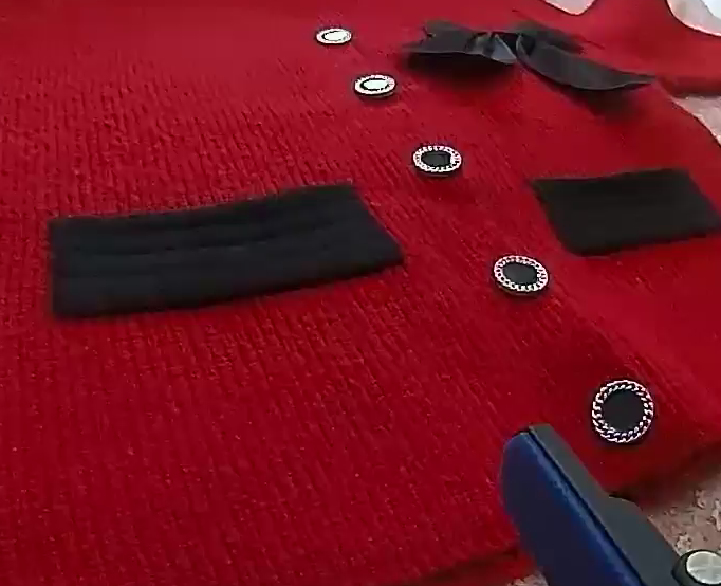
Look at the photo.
Prompt: Determine the additional camera distance of point [176, 39] over point [325, 493]. Roughly is fine.
Response: 6 inches

Prompt: Tell me the distance from the camera to point [365, 301]. Roughly is fine.
Response: 8 inches

Prompt: Give the 3D distance separating point [125, 500] and the small red knit cardigan at [233, 360]. Roughly is fine.
Response: 2 inches

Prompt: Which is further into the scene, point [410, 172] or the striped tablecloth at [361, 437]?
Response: not visible

Prompt: Give a pixel on the black bow, and its distance along the optical axis in inches.
Response: [518, 52], 15 inches

